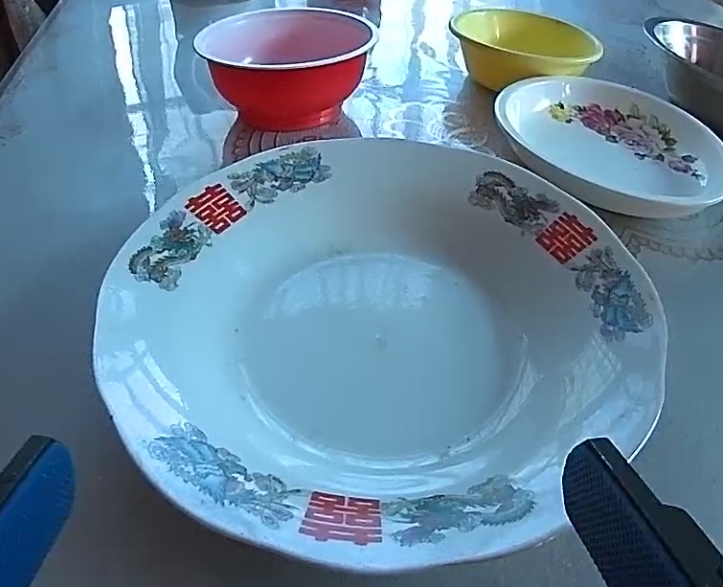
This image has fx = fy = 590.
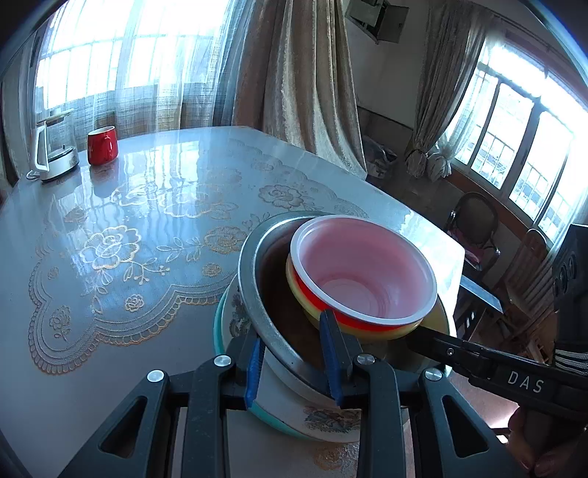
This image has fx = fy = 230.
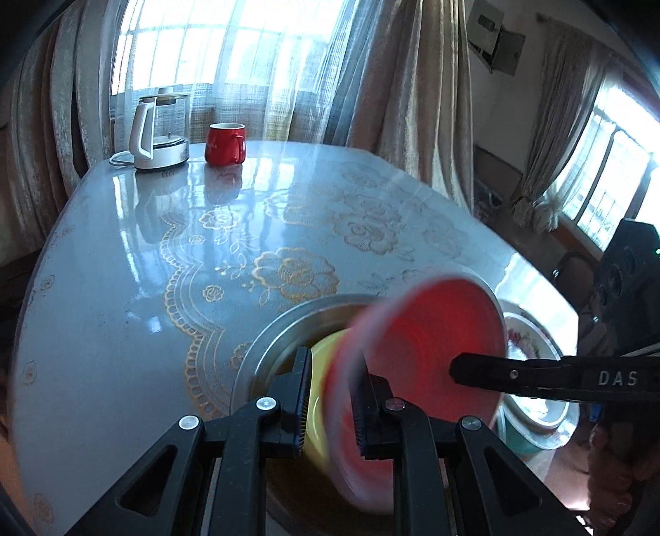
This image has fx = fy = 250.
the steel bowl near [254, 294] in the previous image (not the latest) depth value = 117 millimetres
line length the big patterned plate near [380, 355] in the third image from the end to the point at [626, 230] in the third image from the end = 162 millimetres
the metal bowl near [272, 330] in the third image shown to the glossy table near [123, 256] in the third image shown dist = 226 millimetres
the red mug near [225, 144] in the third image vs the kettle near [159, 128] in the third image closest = The red mug
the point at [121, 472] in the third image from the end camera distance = 185 millimetres
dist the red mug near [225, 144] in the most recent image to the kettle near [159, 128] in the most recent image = 537 millimetres
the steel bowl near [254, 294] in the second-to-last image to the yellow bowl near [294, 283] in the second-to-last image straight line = 29 millimetres
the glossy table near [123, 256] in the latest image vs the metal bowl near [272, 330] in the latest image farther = The glossy table
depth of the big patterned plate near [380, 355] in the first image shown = 218 millimetres
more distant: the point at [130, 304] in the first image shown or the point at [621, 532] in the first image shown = The point at [130, 304] in the first image shown
